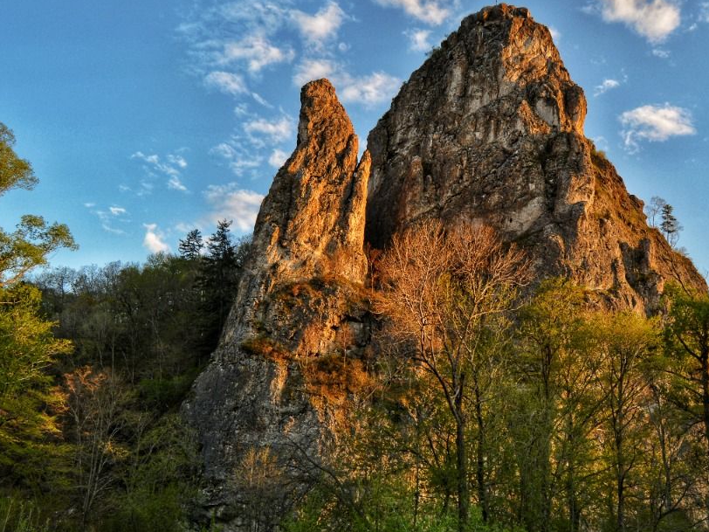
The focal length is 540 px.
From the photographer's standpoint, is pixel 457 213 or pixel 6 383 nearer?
pixel 6 383

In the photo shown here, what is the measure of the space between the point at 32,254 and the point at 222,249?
29.3 metres

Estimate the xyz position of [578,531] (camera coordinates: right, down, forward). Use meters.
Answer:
(6.82, 8.08, 15.52)

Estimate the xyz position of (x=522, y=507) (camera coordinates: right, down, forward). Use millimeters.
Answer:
(4481, 6444, 13724)

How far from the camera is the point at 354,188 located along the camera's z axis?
157ft

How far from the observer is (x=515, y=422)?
48.8ft

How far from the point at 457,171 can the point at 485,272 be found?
1368 inches

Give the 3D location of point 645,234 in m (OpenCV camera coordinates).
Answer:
(31.91, -3.47, 56.53)

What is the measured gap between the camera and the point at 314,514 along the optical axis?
356 inches

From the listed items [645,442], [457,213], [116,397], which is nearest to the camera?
[645,442]

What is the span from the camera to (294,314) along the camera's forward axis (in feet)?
131

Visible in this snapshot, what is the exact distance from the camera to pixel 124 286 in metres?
58.1

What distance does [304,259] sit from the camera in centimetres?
4347

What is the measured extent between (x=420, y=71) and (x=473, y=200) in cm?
2098

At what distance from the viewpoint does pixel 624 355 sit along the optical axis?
18811 mm

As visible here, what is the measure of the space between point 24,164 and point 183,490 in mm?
16509

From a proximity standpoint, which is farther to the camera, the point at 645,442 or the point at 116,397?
the point at 116,397

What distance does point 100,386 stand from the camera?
27803 millimetres

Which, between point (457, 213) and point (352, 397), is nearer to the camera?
point (352, 397)

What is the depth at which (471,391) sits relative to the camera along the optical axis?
602 inches

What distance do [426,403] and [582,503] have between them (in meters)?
5.55

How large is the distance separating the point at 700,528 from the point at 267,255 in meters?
34.0

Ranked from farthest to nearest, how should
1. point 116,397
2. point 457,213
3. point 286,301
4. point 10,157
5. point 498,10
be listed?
point 498,10
point 457,213
point 286,301
point 116,397
point 10,157
